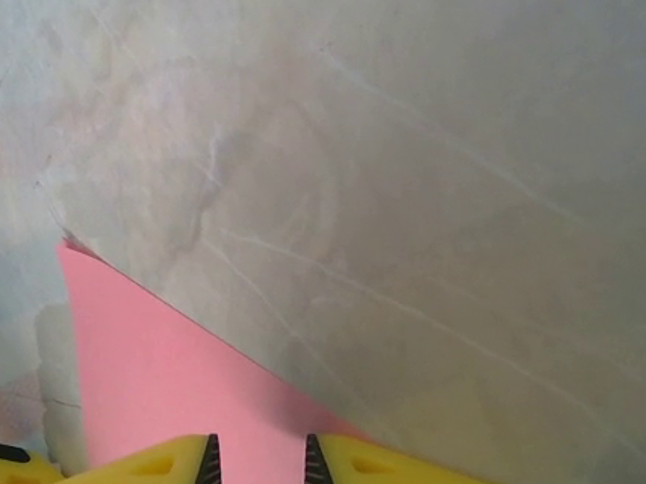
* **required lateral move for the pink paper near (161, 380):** left
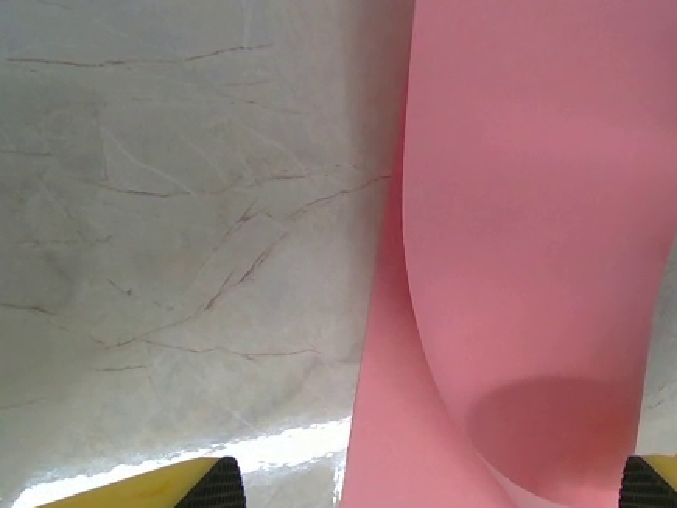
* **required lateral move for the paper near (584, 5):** right
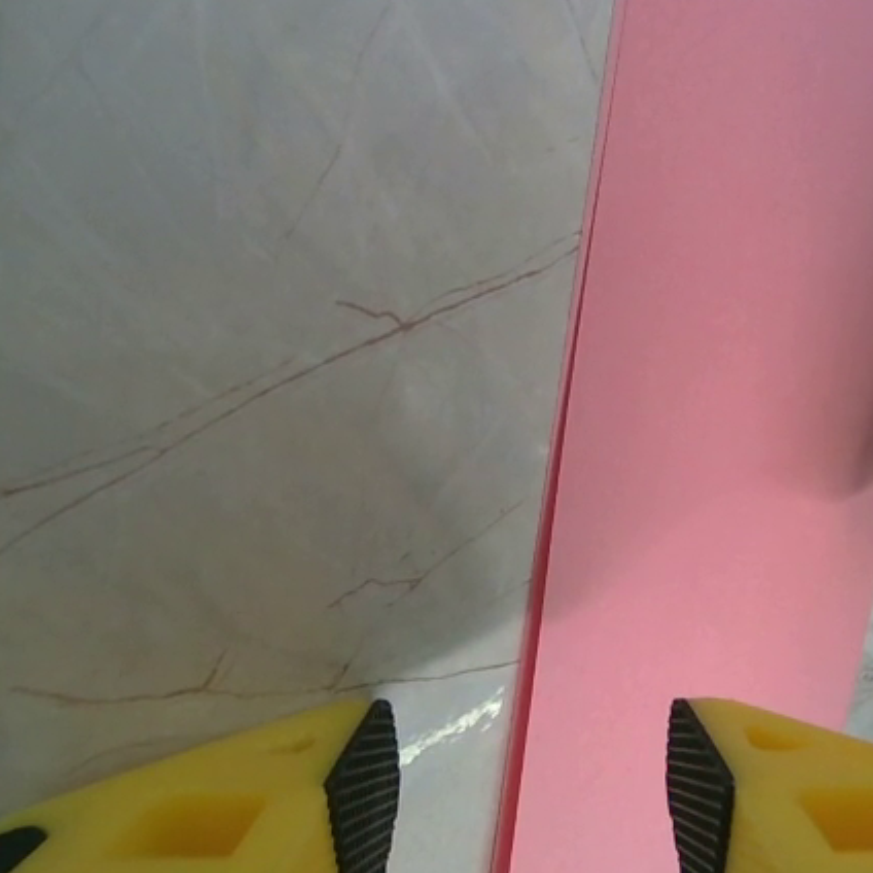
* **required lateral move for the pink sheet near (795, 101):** right
